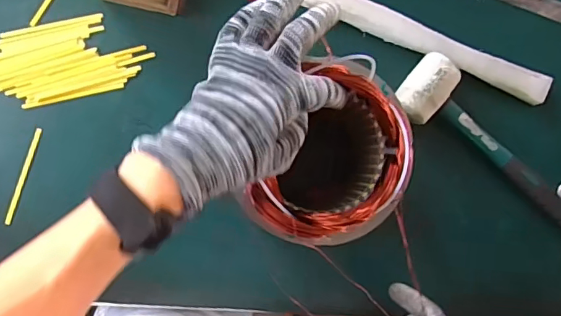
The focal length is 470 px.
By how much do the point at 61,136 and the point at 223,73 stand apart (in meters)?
0.28

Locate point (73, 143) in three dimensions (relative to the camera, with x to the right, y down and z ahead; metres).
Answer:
(-0.227, -0.015, 0.519)

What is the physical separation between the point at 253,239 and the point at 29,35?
0.33 metres

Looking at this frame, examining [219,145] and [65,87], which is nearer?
[219,145]

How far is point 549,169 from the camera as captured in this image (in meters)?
0.55

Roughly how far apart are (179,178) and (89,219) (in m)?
0.06

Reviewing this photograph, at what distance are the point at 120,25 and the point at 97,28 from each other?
2.5cm

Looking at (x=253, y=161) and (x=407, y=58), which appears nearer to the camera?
(x=253, y=161)

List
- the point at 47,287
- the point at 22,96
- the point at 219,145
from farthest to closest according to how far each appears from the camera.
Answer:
the point at 22,96, the point at 219,145, the point at 47,287

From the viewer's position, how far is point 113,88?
1.721ft

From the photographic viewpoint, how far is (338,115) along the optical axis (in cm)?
52.5

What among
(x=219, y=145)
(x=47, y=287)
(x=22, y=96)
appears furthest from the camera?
(x=22, y=96)

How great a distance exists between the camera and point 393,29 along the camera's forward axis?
0.53 m

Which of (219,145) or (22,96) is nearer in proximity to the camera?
(219,145)

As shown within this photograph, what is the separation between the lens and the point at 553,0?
1.782 feet

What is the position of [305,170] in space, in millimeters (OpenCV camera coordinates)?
(29, 15, 546)

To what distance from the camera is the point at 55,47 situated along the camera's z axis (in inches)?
20.34

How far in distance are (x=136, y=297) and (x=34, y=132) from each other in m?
0.22

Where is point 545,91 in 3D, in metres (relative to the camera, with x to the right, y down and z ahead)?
(0.302, -0.075, 0.537)

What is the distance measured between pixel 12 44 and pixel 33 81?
0.04 meters

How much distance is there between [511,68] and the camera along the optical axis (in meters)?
0.54

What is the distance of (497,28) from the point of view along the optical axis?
55.3 centimetres

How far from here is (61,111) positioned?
52.0cm
